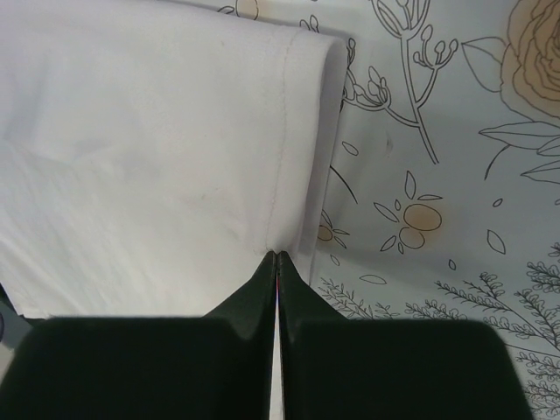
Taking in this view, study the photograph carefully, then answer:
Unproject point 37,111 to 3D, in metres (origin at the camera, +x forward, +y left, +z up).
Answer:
(0.221, 0.158, 0.066)

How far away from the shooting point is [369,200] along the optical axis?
0.424ft

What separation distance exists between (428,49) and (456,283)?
0.08m

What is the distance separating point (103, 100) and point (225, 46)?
0.09m

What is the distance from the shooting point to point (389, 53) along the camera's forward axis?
0.329 ft

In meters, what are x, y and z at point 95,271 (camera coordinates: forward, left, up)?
(0.306, 0.166, -0.052)

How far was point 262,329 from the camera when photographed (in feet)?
0.22

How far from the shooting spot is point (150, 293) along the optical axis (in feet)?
0.89

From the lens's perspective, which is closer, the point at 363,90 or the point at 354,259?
the point at 363,90

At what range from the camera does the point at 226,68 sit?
132 millimetres

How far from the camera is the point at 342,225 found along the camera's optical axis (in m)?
0.14

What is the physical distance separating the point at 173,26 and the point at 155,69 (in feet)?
0.08

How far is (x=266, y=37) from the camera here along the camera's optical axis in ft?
0.38

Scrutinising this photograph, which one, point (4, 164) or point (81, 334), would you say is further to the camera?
point (4, 164)

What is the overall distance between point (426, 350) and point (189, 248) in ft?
0.63

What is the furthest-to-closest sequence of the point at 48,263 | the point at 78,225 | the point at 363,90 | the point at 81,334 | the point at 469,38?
the point at 48,263, the point at 78,225, the point at 363,90, the point at 469,38, the point at 81,334

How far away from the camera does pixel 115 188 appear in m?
0.22

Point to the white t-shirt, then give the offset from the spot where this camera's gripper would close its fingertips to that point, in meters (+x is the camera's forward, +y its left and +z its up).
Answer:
(289, 175), offset (-0.007, -0.005, 0.035)
